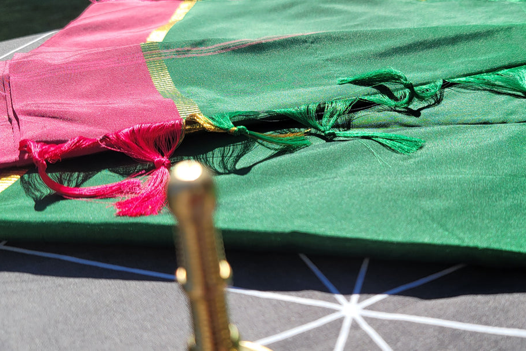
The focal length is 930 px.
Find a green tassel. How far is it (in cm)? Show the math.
Location: (258, 136)
Endpoints: (208, 117), (309, 144)
Size in pixels = sqrt((309 - 208)^2 + (144 - 117)^2) = 105 px
Real size ≈ 6.4 cm
Depth = focal length * real size / size in pixels = 930 * 6.4 / 105 = 56.7 cm
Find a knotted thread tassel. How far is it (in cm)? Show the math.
Location: (337, 111)
Endpoints: (276, 111), (421, 146)
Size in pixels = sqrt((421 - 276)^2 + (146 - 111)^2) = 149 px
Real size ≈ 9.3 cm
Depth = focal length * real size / size in pixels = 930 * 9.3 / 149 = 58.0 cm
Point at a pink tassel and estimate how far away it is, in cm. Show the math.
Location: (127, 144)
Endpoints: (35, 164), (169, 164)
Size in pixels = 169 - 35 = 134 px
Real size ≈ 7.9 cm
Depth = focal length * real size / size in pixels = 930 * 7.9 / 134 = 54.8 cm
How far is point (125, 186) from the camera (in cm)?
52.8
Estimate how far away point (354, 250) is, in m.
0.48
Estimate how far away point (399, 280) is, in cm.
47.8
